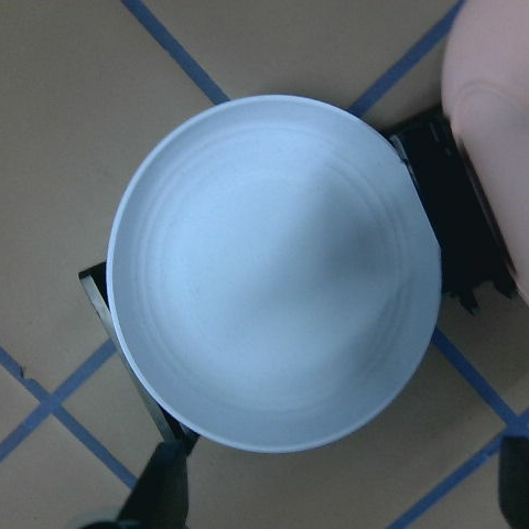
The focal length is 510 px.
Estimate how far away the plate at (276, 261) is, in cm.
28.7
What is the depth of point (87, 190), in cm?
31.4
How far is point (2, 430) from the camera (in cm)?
34.1
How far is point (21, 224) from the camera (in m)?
0.318
